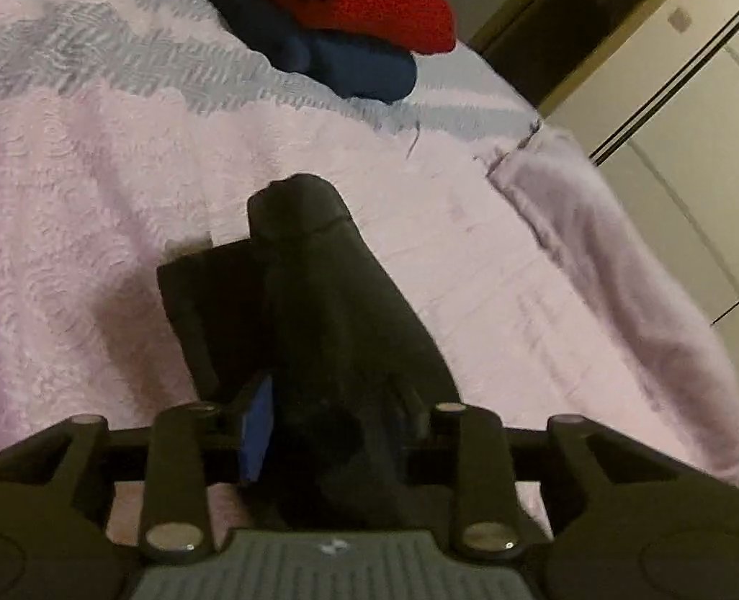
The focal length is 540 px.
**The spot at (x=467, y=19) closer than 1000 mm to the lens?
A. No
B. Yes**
A.

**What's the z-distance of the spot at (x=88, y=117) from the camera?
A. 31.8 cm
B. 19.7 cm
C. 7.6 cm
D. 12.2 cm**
B.

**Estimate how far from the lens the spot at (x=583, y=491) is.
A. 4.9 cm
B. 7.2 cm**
B.

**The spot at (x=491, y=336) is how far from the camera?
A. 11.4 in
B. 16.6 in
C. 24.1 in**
B.

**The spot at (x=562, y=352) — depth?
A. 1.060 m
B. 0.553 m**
B.

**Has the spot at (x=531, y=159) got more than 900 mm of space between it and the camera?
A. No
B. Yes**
A.

